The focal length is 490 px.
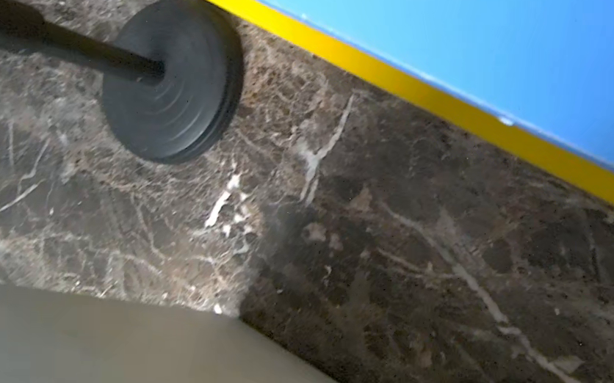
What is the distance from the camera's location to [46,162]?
416mm

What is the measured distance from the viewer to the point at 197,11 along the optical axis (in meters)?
0.341

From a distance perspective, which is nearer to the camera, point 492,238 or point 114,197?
point 492,238

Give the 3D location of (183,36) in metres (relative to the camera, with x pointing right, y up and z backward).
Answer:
(-0.082, 0.100, -0.341)

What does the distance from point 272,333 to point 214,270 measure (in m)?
0.056

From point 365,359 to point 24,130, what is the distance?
0.320m

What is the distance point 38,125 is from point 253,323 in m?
0.236

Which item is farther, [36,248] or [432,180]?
[36,248]

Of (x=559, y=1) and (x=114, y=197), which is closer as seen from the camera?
(x=559, y=1)

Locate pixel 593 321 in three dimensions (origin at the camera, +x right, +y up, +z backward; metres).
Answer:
(0.149, -0.062, -0.246)

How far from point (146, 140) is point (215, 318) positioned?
121 mm

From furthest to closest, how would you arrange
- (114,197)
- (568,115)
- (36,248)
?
(36,248) > (114,197) > (568,115)

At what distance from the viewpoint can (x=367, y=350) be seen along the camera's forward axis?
299mm

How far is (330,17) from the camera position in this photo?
0.157m

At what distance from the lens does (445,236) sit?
28.0 centimetres

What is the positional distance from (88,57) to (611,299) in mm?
309

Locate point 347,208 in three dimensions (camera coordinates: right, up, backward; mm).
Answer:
(27, -8, -306)

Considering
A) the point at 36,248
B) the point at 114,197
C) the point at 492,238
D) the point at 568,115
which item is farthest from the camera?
the point at 36,248

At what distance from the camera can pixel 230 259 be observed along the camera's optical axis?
0.341 metres

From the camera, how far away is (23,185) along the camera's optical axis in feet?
1.397

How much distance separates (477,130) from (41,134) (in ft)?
1.109

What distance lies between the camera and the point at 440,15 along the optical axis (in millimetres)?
141

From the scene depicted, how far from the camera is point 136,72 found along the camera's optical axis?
328mm
